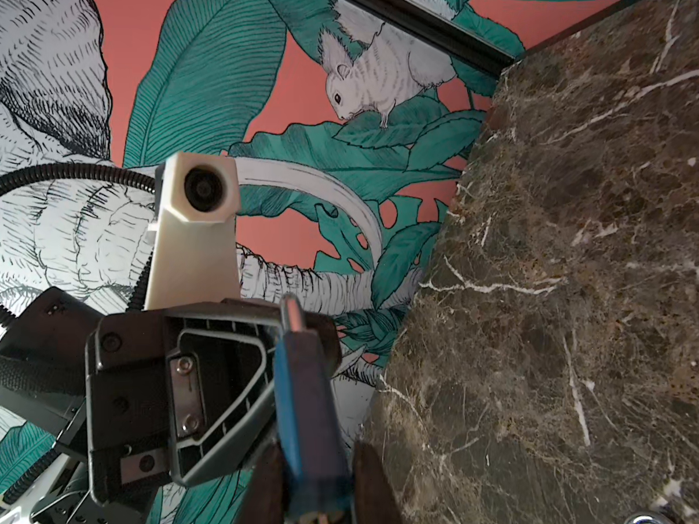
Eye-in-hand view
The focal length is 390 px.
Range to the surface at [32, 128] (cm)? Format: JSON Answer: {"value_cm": 54.6}
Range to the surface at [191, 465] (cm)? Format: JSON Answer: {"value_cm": 15.0}
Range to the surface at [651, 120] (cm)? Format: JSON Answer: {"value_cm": 35.7}
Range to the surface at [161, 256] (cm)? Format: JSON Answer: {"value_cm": 18.3}
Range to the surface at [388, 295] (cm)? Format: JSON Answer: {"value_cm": 72.2}
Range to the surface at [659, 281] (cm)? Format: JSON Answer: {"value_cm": 30.6}
